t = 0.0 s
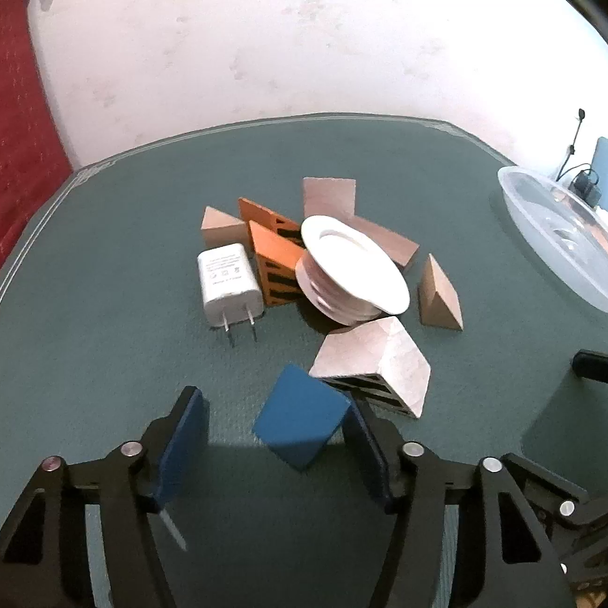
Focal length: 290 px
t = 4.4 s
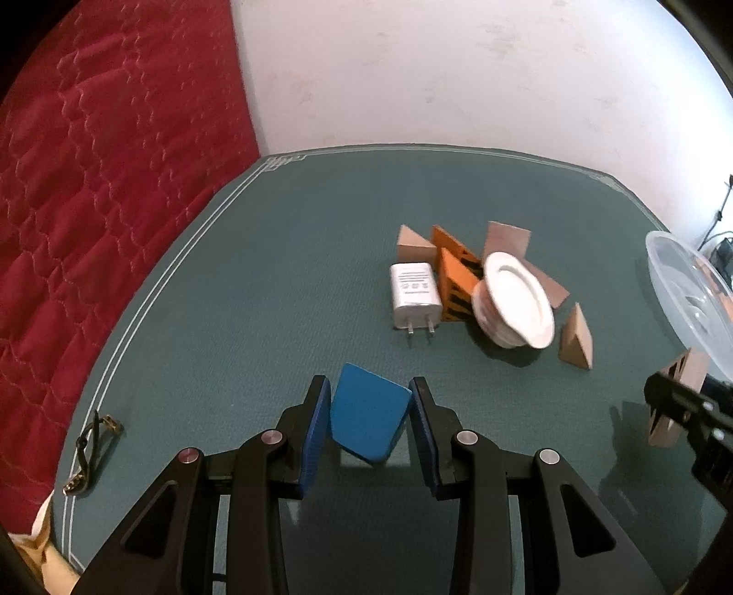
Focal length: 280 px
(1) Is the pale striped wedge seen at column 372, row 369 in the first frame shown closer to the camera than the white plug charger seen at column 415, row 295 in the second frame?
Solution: yes
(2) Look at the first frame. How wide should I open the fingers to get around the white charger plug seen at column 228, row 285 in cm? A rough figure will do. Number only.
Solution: 3
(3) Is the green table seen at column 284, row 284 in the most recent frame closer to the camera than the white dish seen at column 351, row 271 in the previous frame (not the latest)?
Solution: no
